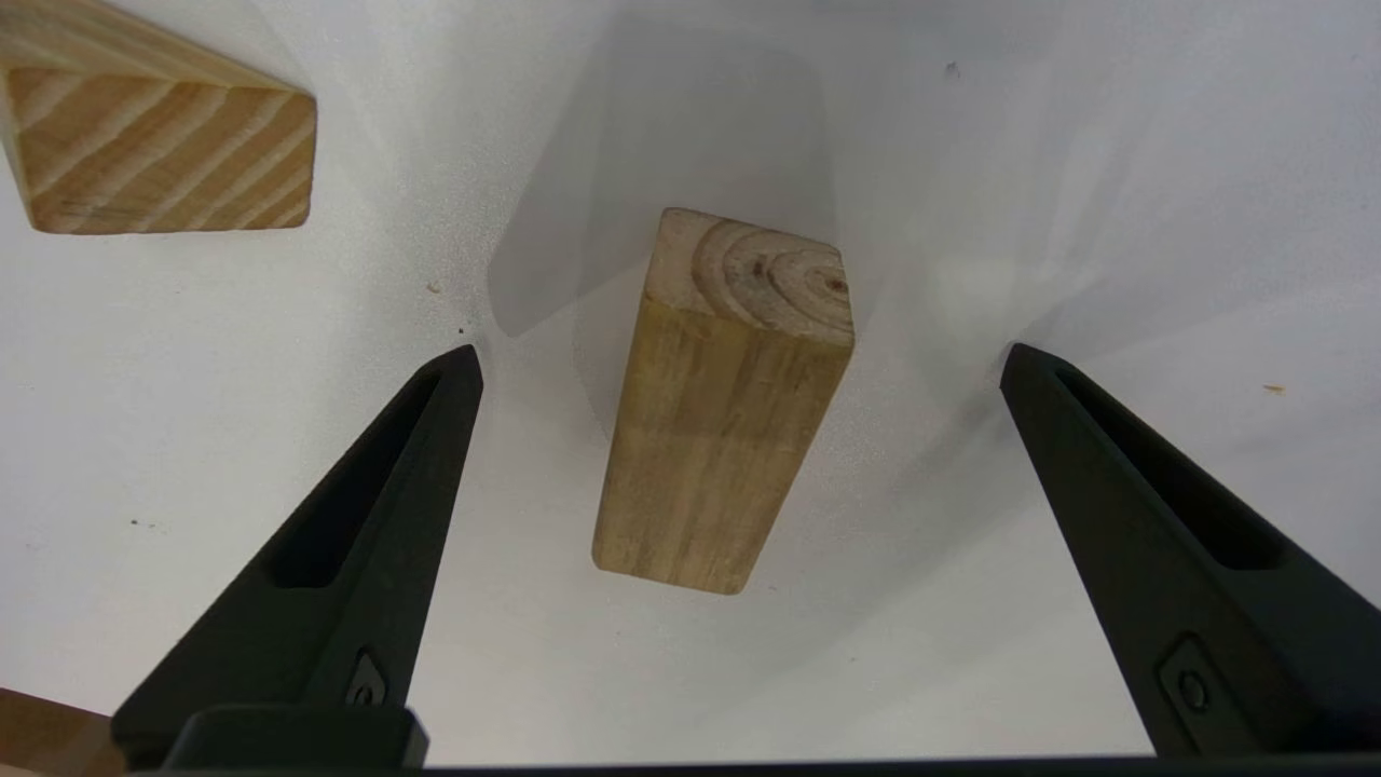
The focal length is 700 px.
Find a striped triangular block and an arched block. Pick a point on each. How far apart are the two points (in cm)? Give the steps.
Striped triangular block: pixel (162, 140), depth ≈ 9.8 cm
Arched block: pixel (723, 399), depth ≈ 10.0 cm
Difference in the image plane ≈ 8.8 cm
Depth difference = 10.0 - 9.8 = 0.2 cm
Total distance = √(difference in the image plane² + depth difference²) = √(8.8² + 0.2²) = 8.8 cm
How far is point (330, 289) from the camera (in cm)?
13.2
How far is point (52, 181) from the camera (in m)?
0.09
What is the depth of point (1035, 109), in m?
0.10
